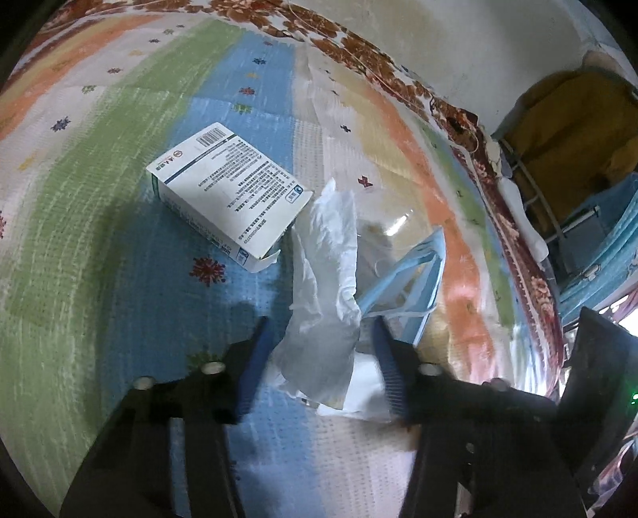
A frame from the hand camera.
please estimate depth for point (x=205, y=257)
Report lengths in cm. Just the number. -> 13.5
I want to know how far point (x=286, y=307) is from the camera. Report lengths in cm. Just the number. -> 15.1
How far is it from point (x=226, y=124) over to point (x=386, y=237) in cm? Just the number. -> 18.9
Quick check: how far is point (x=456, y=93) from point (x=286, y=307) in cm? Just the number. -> 118.9
